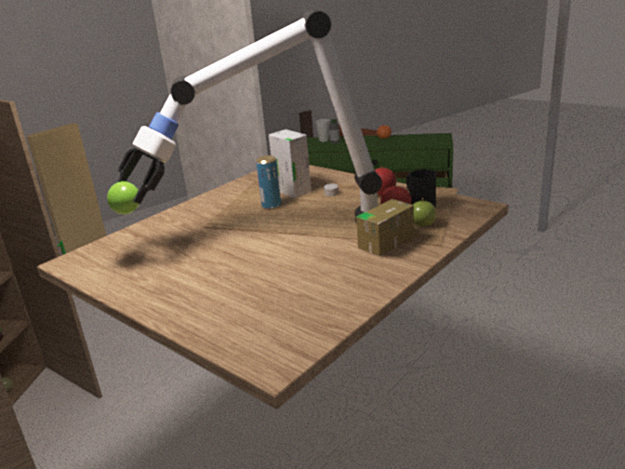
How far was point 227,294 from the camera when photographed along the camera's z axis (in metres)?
1.166

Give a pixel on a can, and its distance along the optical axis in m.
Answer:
(268, 181), 1.495 m

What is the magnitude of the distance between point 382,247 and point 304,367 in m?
0.398

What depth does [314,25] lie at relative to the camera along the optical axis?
3.852 feet

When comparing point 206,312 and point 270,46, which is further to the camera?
point 270,46

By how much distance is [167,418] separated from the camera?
6.750ft

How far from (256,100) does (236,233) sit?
127.3 cm

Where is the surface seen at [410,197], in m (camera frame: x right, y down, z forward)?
(0.237, -0.089, 1.418)

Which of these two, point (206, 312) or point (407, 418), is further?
point (407, 418)

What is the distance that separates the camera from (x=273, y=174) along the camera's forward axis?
1.494 meters

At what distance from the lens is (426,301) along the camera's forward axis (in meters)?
2.600

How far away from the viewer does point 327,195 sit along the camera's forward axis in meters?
1.583

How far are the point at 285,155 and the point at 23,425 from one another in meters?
1.418

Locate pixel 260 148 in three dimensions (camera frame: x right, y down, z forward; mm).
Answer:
(-234, -391, 2653)

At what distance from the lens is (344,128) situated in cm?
129.1

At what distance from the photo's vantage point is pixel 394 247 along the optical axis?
1.286 m

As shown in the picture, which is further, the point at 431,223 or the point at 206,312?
the point at 431,223

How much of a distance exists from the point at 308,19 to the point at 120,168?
527 mm

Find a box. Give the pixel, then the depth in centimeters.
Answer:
[291,162], 154.5 centimeters

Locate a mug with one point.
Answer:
(422, 186)
